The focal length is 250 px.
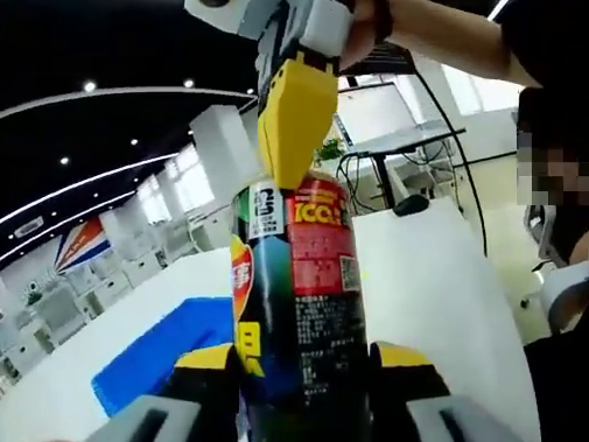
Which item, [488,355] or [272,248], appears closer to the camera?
[272,248]

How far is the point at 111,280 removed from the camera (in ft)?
5.806

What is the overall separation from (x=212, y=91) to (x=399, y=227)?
4.108m

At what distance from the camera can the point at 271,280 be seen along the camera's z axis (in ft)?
0.303

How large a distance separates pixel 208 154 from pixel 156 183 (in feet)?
7.871

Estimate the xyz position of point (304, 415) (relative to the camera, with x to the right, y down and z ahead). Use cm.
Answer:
(0.3, 7.3, 7.1)

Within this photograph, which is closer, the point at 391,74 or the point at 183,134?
the point at 391,74

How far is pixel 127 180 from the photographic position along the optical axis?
525.2cm

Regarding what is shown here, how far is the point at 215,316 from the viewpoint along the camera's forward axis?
0.342m

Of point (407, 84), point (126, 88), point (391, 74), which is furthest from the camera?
point (407, 84)

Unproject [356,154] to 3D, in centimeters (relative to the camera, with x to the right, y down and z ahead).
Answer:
(19.7, -21.4, 75.3)

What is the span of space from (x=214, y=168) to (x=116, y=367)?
456.9 cm

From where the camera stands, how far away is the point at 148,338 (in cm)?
28.2

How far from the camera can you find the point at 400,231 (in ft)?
1.624

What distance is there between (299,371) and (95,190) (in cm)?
665.5

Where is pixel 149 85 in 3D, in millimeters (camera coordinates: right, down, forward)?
(-1969, -1835, 2528)

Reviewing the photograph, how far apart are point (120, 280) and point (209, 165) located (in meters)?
3.071

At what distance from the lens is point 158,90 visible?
2644 mm

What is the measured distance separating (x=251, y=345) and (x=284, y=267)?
3.5cm

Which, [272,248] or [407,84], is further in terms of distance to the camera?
[407,84]

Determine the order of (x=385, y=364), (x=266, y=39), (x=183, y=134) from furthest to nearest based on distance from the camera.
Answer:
(x=183, y=134) → (x=266, y=39) → (x=385, y=364)

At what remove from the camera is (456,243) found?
351 mm

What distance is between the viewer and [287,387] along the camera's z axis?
7.7 cm
